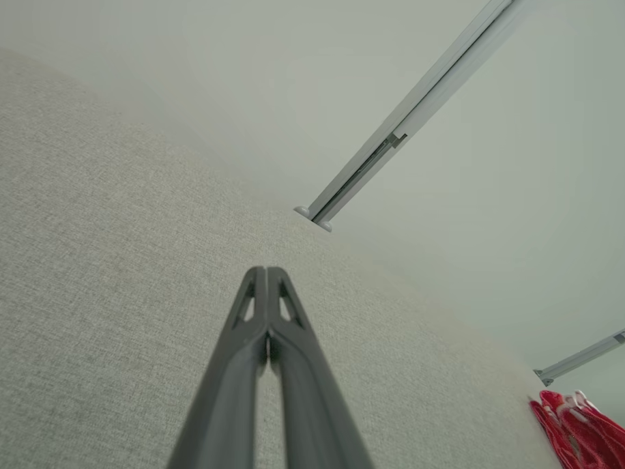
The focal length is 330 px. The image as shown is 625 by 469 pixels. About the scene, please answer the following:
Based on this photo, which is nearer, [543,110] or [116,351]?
[116,351]

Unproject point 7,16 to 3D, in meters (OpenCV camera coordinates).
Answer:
(-0.578, -0.420, 0.571)

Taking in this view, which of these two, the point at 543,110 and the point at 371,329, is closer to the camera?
the point at 371,329

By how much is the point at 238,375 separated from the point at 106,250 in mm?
197

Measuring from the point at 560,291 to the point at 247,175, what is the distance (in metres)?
0.954

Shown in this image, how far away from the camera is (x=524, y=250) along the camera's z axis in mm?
938

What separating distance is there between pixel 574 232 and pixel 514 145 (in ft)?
1.061

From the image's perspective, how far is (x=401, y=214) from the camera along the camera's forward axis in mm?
864

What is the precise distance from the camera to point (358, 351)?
31.7cm

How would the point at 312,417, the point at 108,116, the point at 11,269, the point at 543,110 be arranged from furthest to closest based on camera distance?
the point at 543,110 → the point at 108,116 → the point at 11,269 → the point at 312,417

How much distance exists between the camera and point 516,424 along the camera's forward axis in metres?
0.430

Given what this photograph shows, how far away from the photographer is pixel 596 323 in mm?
1105

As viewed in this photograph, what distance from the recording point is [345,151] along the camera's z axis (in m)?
0.771

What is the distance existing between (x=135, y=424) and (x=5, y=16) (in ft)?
2.715

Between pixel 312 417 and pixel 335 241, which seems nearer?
pixel 312 417

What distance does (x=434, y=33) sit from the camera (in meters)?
0.651

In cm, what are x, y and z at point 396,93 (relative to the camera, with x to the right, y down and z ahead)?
(16.6, -28.3, 70.8)

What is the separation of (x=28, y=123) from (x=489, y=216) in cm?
91.4

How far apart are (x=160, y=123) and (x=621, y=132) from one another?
987 mm

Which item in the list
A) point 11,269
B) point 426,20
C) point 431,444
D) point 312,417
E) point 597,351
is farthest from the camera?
point 597,351

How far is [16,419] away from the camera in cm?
12.7

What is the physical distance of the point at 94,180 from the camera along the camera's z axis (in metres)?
0.257

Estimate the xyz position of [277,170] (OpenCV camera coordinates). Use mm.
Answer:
(-83, -150, 785)
